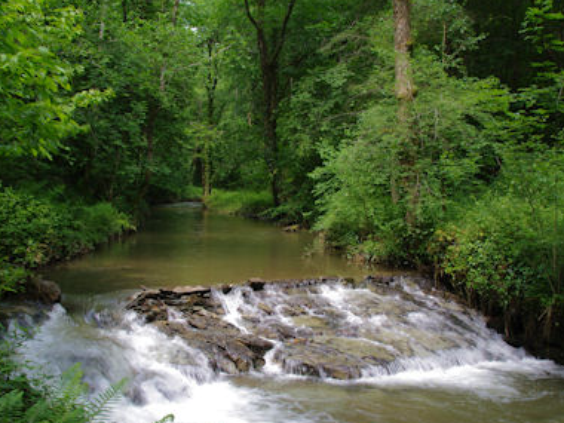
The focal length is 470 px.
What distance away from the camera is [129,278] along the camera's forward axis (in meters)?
11.3

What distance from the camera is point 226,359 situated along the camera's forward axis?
299 inches

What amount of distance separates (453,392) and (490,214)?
177 inches

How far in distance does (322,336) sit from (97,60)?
12891 mm

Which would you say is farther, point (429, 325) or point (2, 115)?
point (429, 325)

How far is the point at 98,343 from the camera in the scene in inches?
291

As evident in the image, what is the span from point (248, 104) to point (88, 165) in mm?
13280

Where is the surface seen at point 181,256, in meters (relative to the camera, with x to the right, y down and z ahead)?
(-3.18, 1.42, 14.53)

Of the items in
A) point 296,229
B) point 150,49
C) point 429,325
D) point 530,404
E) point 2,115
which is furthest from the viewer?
point 296,229

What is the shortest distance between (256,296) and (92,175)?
10.8 m

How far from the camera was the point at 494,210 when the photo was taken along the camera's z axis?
10.2m

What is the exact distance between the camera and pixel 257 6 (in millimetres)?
24752

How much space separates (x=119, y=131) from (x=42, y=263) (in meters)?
7.27

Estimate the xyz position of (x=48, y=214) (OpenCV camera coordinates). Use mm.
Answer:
(-5912, 84, 11517)

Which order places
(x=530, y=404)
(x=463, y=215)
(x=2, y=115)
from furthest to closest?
(x=463, y=215), (x=530, y=404), (x=2, y=115)

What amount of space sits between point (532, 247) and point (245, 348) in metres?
5.52

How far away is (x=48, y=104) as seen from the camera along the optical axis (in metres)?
4.19

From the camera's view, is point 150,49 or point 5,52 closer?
point 5,52

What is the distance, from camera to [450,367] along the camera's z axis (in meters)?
8.33

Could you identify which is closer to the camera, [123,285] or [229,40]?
[123,285]

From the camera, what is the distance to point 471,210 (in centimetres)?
1143

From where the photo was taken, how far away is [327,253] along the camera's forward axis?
1617 cm

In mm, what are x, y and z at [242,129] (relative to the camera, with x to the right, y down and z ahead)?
(-2336, -4699, 27472)
